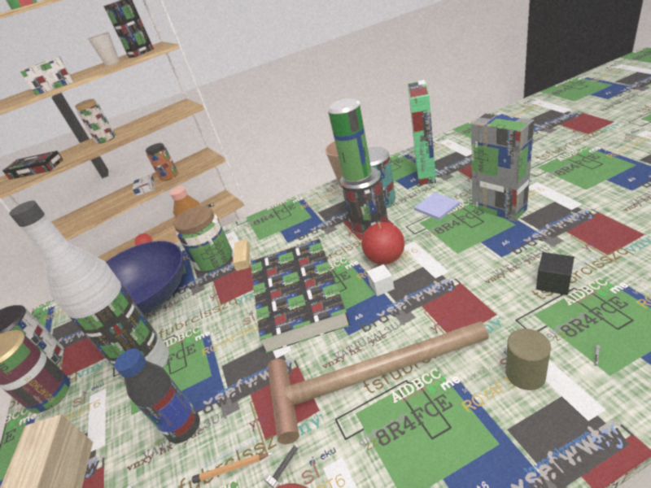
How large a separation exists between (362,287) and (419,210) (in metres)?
0.220

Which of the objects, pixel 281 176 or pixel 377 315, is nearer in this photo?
pixel 377 315

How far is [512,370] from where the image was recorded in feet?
1.614

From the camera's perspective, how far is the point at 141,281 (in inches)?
33.03

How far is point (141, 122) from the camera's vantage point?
1624 mm

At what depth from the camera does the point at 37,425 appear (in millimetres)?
528

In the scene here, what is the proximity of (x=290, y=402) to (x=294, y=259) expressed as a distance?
0.269m

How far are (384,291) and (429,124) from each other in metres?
0.349

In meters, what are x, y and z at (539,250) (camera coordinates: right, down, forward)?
(0.340, 0.010, 0.669)

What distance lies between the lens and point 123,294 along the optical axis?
58.7 centimetres

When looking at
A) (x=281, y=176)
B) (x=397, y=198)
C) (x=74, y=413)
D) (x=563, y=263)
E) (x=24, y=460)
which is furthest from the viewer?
(x=281, y=176)

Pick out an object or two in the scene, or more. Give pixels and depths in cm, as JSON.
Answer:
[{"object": "tile", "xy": [437, 206], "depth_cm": 81.0}, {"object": "hammer", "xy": [356, 374], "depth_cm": 54.0}, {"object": "can", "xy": [364, 202], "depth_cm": 75.1}, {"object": "jar", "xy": [203, 238], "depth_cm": 77.3}]

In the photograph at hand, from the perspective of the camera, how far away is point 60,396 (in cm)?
64.3

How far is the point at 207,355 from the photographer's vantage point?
25.72 inches

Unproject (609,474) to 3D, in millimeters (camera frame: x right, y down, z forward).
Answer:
(279, 227, 414)

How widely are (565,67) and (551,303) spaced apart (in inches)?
63.42

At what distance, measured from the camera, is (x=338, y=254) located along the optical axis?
773 millimetres

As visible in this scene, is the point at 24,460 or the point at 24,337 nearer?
the point at 24,460
